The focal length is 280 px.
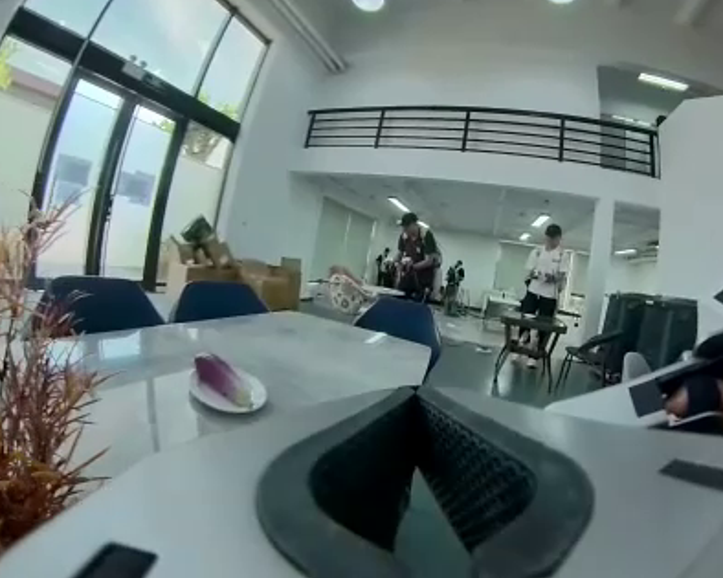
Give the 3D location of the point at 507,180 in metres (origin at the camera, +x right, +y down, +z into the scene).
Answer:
(2.013, -1.498, 3.325)

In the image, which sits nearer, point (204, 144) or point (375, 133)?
point (204, 144)

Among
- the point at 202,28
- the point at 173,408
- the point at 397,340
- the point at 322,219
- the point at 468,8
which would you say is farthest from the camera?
the point at 322,219

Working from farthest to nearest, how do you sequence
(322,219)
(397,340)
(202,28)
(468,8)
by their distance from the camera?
1. (322,219)
2. (468,8)
3. (202,28)
4. (397,340)

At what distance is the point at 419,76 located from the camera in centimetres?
395.5

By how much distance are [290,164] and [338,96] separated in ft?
5.41

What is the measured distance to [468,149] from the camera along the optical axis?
369.7cm

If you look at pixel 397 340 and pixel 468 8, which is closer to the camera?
pixel 397 340

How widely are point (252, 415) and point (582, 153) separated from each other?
4.84m

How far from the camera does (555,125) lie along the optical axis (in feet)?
10.18

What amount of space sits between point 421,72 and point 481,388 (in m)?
5.00

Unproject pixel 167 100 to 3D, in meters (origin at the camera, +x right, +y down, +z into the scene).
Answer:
(-2.656, -2.345, 2.868)

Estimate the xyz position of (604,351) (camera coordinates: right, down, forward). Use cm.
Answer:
(267.8, 80.1, 240.8)

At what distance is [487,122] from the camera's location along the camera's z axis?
11.603ft

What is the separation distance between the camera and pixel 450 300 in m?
6.85

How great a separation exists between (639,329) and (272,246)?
5.50 m

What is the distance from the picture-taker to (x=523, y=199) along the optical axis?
13.403ft

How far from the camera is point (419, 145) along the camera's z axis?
408.7 centimetres

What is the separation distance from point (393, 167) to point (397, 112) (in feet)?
3.75

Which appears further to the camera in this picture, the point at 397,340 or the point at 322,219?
the point at 322,219

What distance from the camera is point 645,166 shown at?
264.6cm

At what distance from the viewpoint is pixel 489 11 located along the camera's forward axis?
3.17m

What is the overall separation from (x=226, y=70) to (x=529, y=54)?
16.294 ft
